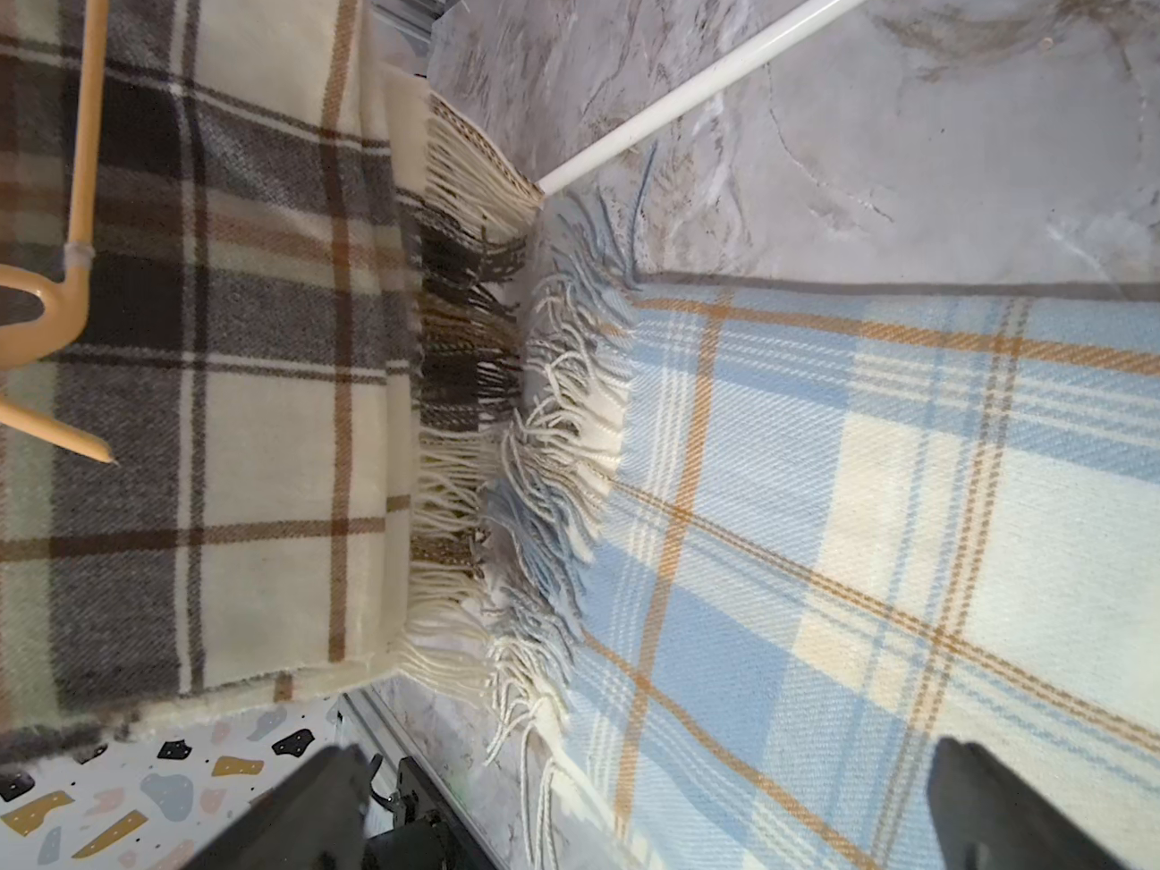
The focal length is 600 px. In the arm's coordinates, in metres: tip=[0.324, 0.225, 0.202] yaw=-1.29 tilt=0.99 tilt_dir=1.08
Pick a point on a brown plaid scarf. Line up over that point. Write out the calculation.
Brown plaid scarf: at (287, 370)
Spot straight below the gripper: (1015, 649)
Gap right in the picture ≈ -0.255 m
Gap up in the picture ≈ 0.108 m
Picture right, in the arm's axes = (cos(yaw), sin(yaw)) = (cos(-1.29), sin(-1.29)) = (0.277, -0.961)
Picture up, in the arm's axes = (-sin(yaw), cos(yaw)) = (0.961, 0.277)
Move = gap right × picture right + gap up × picture up = -0.255 × (0.277, -0.961) + 0.108 × (0.961, 0.277) = (0.033, 0.275) m
Goal = tip + move = (0.324, 0.225) + (0.033, 0.275) = (0.357, 0.500) m
Length of the move = √(0.033² + 0.275²) = 0.277 m
Already lined up (within 0.02 m)? 0.277 ≥ 0.02, so no
